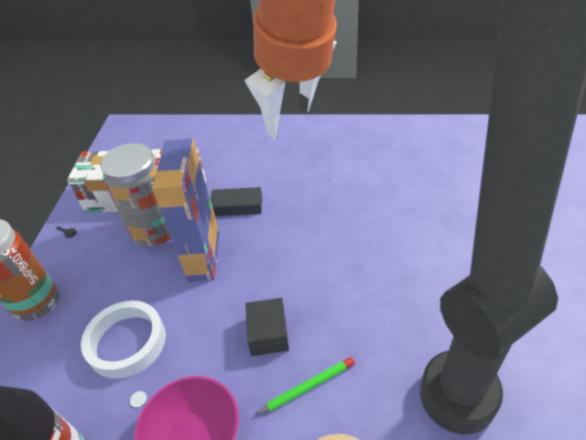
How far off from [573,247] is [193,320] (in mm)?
547

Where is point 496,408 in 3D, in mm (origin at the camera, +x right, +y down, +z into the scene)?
(216, 199, 500)

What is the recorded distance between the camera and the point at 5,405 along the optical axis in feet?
1.302

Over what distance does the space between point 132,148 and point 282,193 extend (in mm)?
245

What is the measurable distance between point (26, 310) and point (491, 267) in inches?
22.57

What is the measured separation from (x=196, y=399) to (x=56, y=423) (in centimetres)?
15.1

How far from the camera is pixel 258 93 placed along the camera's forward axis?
512 millimetres

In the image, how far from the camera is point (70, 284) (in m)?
0.699

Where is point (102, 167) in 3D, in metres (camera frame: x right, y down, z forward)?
(-0.250, -0.069, 0.647)

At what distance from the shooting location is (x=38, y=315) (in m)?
0.654

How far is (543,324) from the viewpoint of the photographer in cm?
59.8

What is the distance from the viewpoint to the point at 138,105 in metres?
2.489

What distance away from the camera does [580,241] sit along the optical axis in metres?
0.685

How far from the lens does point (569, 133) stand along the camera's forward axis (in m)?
0.280

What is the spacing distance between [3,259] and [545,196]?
572 mm

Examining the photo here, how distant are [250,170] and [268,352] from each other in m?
0.352

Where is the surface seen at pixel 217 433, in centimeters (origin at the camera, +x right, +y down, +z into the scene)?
(-8.3, 23.4, 53.6)

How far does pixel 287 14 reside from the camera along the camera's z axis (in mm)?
438
